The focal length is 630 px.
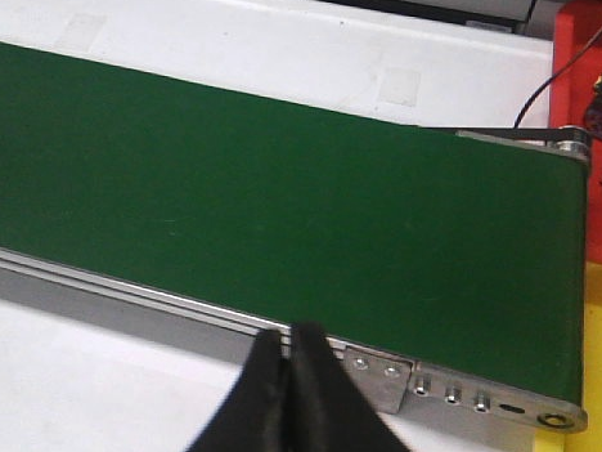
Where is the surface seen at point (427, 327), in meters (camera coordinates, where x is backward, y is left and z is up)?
(-0.316, -0.062, -0.050)

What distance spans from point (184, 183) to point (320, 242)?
3.46 inches

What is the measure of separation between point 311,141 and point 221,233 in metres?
0.083

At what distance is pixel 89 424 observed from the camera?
1.176 feet

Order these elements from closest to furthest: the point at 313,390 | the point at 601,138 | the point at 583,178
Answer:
the point at 313,390 → the point at 583,178 → the point at 601,138

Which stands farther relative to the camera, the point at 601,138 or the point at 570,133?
the point at 601,138

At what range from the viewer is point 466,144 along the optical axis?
380 mm

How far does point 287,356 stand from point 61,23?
0.537 m

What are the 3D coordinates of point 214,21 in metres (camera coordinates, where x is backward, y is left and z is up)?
(-0.556, 0.077, 0.182)

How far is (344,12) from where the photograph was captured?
0.558 metres

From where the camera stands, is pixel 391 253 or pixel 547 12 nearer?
pixel 391 253

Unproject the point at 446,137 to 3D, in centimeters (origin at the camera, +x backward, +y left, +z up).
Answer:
(-38.3, -8.8, 5.4)

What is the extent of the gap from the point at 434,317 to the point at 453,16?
0.333 meters

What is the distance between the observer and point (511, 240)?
344 millimetres

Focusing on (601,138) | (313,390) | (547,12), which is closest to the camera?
(313,390)

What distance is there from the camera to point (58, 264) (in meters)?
0.334

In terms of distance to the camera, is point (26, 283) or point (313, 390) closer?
point (313, 390)

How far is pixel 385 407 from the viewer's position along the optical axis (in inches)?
14.03

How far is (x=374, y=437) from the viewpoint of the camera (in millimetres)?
78

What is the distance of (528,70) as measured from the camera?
1.701 ft

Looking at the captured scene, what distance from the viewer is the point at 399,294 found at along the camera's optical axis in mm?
326

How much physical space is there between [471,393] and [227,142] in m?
0.195

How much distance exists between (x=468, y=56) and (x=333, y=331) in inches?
12.30
